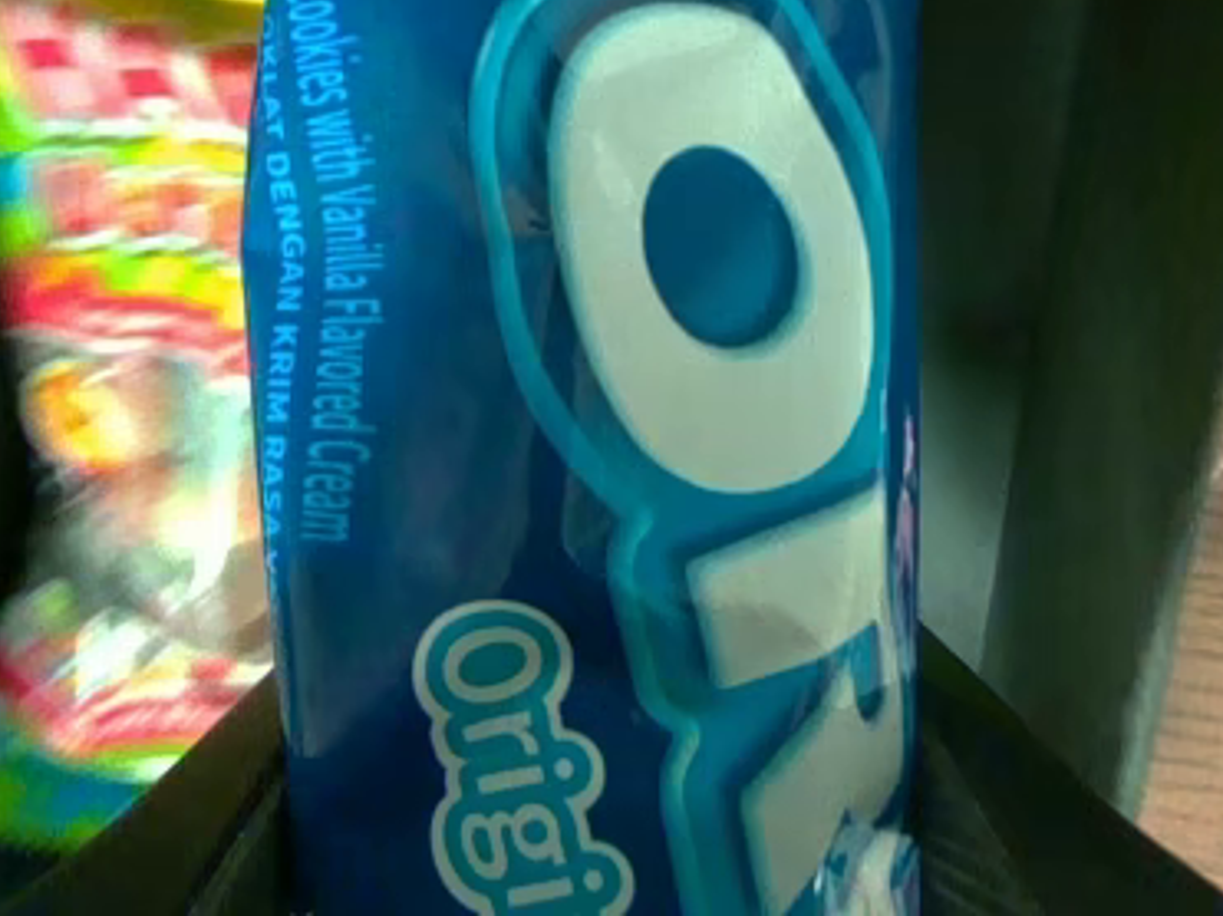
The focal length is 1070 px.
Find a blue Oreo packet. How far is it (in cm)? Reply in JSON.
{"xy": [581, 172], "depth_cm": 6.5}
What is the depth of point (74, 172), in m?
0.18
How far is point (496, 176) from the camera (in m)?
0.06
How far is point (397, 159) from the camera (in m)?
0.06
